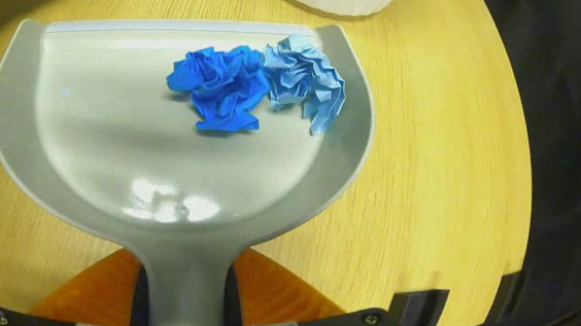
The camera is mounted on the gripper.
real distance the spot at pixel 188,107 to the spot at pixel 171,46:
45 mm
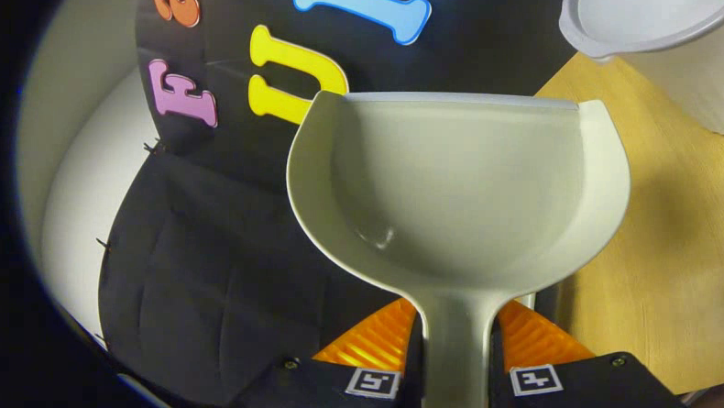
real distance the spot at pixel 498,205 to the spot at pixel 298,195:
115 mm
